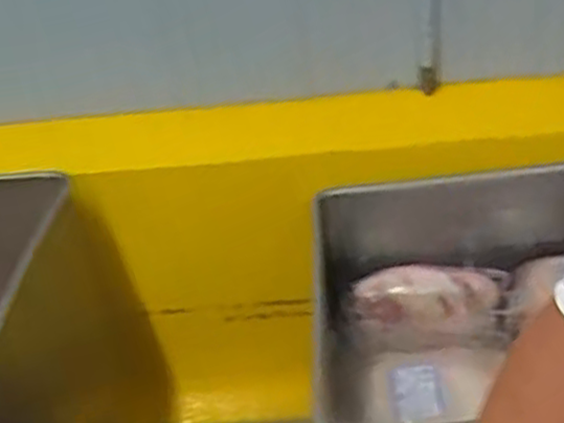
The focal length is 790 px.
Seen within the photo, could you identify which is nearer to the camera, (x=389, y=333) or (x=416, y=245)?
(x=389, y=333)

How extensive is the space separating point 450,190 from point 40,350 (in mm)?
891

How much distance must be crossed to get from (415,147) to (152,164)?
1.772 feet

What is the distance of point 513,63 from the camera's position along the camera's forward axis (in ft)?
5.083

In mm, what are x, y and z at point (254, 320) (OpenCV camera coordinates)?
(-64, 258, 1855)

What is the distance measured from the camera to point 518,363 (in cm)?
48.7

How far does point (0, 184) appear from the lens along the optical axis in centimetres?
163.8

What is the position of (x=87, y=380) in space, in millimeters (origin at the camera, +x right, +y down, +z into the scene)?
(-425, 369, 1732)

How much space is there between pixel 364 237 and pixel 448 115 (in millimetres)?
315

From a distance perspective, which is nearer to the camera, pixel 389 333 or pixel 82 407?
pixel 389 333

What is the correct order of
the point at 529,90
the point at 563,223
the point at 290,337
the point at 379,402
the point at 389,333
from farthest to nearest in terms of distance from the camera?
the point at 290,337, the point at 529,90, the point at 563,223, the point at 389,333, the point at 379,402

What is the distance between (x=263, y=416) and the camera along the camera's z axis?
1937 mm

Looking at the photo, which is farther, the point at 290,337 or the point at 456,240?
the point at 290,337

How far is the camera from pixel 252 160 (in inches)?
64.93

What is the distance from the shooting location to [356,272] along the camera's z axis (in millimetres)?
1493

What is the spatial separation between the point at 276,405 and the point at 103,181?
0.736 meters

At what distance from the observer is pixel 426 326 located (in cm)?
135.5

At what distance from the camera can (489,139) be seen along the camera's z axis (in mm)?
1608

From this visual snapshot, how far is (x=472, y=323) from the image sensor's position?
134.1 centimetres

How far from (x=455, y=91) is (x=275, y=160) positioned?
40.5cm

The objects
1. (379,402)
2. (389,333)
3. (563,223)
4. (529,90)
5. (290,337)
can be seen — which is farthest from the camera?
(290,337)

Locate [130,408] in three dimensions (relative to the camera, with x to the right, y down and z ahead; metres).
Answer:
(-0.347, 0.451, 1.809)

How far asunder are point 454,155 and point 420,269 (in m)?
0.275
